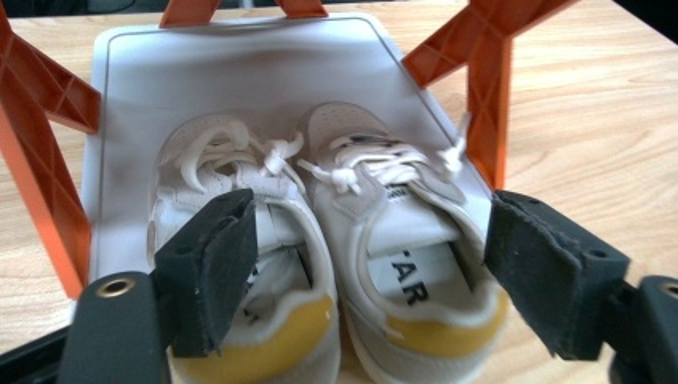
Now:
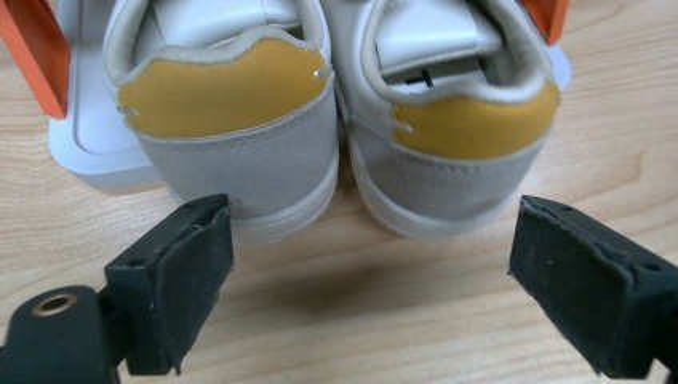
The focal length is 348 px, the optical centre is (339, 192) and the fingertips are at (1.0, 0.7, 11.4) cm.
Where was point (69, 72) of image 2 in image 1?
[90, 252]
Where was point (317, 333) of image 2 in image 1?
out of view
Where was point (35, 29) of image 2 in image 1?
[65, 218]
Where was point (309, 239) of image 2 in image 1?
out of view
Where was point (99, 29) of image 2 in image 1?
[119, 207]
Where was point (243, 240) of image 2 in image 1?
out of view
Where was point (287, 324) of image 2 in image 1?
out of view
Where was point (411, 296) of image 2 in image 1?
out of view
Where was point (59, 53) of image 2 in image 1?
[82, 235]
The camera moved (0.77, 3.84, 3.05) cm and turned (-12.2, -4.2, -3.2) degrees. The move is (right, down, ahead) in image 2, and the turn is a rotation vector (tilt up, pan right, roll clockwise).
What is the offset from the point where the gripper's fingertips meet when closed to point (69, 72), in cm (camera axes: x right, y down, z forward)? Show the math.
Same point in image 1: (90, 252)
Lens distortion: small
Corrected for the turn = (90, 252) rotated by (12.2, 4.2, 3.2) degrees = (128, 164)
Parallax in y = 164 - 72 = 92 px
Pixels from centre = 164 - 192 = -28 px
Depth = (focal length × move down - pixels from centre × move ahead) / parallax = (348 × 3.84 - (-28) × 3.05) / 92 = (1336.32 - (-85.4)) / 92 = 1421.72 / 92 = 15.5 cm
Right of the camera = (x - centre x) × depth / focal length = (69 - 339) × 15.5 / 348 = -12.0 cm
Down from the camera = (y - centre y) × depth / focal length = (72 - 192) × 15.5 / 348 = -5.3 cm
From the fingertips = (right, down, depth) - fingertips = (-12.0, -5.3, 15.5) - (1.0, 0.7, 11.4) = (-13.0, -6.0, 4.1) cm
Would closing now pinch that exact spot? no
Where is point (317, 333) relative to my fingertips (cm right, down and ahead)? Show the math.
Same point in image 1: out of view, so can't triangulate
Depth ≈ 12.9 cm
Right of the camera = (x - centre x) × depth / focal length = (317 - 339) × 12.9 / 348 = -0.8 cm
Down from the camera = (y - centre y) × depth / focal length = (333 - 192) × 12.9 / 348 = 5.2 cm
From the fingertips = (right, down, depth) - fingertips = (-0.8, 5.2, 12.9) - (1.0, 0.7, 11.4) = (-1.8, 4.5, 1.5) cm
Would closing now pinch that exact spot? no
